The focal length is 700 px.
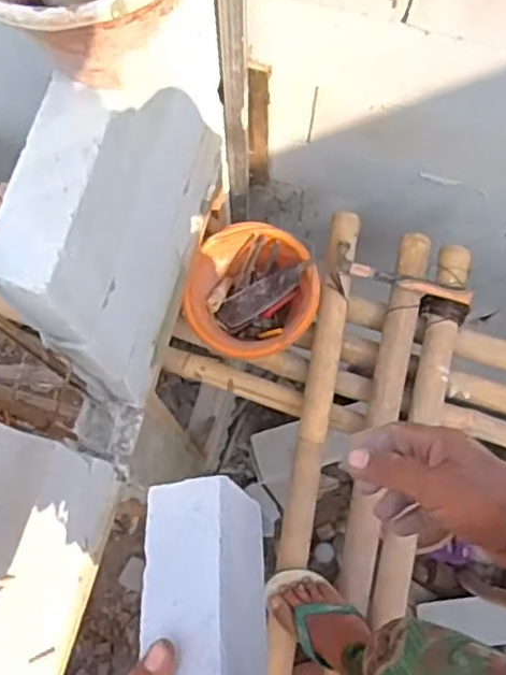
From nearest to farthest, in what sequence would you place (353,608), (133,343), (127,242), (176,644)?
(176,644), (127,242), (133,343), (353,608)

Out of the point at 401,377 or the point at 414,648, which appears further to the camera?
the point at 401,377

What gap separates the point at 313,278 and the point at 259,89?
0.37 metres

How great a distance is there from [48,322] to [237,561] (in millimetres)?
370

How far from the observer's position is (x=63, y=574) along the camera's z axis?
1.12 meters

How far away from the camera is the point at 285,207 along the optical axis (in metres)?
1.83

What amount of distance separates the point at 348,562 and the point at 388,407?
0.31 metres

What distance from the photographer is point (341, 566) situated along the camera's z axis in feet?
4.46

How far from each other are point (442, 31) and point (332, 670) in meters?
1.10

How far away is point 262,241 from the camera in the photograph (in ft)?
4.51

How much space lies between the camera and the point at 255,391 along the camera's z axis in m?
1.50

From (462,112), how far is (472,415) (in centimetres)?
60.7

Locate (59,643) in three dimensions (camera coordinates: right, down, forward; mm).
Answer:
(-306, 484, 1119)

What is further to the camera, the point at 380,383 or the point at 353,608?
the point at 380,383

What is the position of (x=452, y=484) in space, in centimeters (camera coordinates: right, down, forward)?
(13.9, 10.2, 48.8)

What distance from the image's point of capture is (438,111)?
129.6 centimetres

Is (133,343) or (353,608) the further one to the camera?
(353,608)

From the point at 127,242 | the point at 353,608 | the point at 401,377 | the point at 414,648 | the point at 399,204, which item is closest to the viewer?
the point at 414,648

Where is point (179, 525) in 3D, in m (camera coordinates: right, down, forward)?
(-0.052, 0.134, 0.505)

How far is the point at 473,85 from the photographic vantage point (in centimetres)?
119.1

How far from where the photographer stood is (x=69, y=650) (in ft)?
3.72

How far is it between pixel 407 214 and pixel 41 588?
3.625ft

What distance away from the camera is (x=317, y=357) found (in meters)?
1.46
